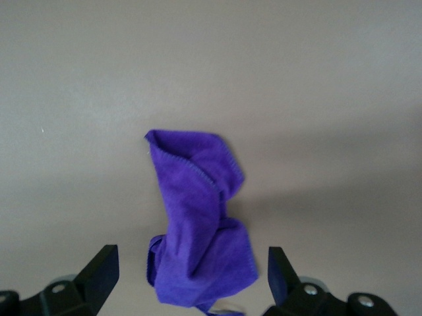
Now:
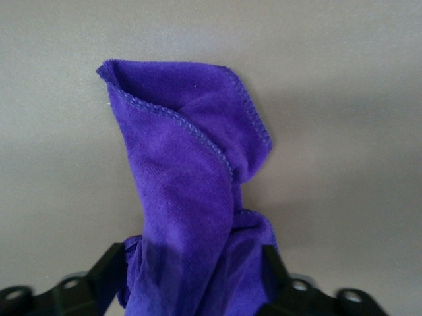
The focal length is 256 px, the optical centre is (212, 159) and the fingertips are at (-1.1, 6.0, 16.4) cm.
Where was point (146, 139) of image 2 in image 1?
[170, 174]
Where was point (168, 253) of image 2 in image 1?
[183, 237]
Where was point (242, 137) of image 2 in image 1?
[226, 174]
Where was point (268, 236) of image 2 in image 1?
[242, 232]
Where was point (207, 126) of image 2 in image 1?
[205, 167]
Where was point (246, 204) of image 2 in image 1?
[229, 214]
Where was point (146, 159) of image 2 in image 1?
[170, 186]
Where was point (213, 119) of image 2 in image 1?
[209, 163]
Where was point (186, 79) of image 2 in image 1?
[193, 141]
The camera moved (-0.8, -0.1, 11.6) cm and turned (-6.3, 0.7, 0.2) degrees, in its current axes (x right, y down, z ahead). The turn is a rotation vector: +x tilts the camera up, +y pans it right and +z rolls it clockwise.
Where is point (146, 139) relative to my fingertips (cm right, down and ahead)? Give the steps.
Same point in image 1: (170, 174)
Lens distortion: small
Without the rotation = (170, 174) rotated by (6.3, -0.7, -0.2) degrees = (167, 146)
Shift in x = 167 − 146 = 21 px
Pixels from centre = 167 − 212 = -45 px
Depth = (focal length × move right − pixels from centre × move ahead) / shift = (256 × (-0.8) − (-45) × 11.6) / 21 = (-204.8 − (-522)) / 21 = 317.2 / 21 = 15.1 cm
Right of the camera = (x − centre x) × depth / focal length = (146 − 212) × 15.1 / 256 = -3.9 cm
Down from the camera = (y − centre y) × depth / focal length = (139 − 159) × 15.1 / 256 = -1.2 cm
From the fingertips = (right, down, depth) − fingertips = (-3.9, -1.2, 15.1) − (-1.1, 6.0, 16.4) = (-2.8, -7.2, -1.3) cm
Between the fingers? no
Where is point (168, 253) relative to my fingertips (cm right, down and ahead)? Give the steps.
Same point in image 1: (183, 237)
Lens distortion: small
Without the rotation = (183, 237) rotated by (6.3, -0.7, -0.2) degrees = (181, 207)
Shift in y = 207 − 253 = -46 px
Pixels from centre = 207 − 159 = 48 px
Depth = (focal length × move down − pixels from centre × move ahead) / shift = (256 × (-0.1) − 48 × 11.6) / (-46) = (-25.6 − 556.8) / (-46) = -582.4 / (-46) = 12.7 cm
Right of the camera = (x − centre x) × depth / focal length = (168 − 212) × 12.7 / 256 = -2.2 cm
Down from the camera = (y − centre y) × depth / focal length = (253 − 159) × 12.7 / 256 = 4.7 cm
From the fingertips = (right, down, depth) − fingertips = (-2.2, 4.7, 12.7) − (-1.1, 6.0, 16.4) = (-1.1, -1.3, -3.7) cm
Between the fingers? maybe
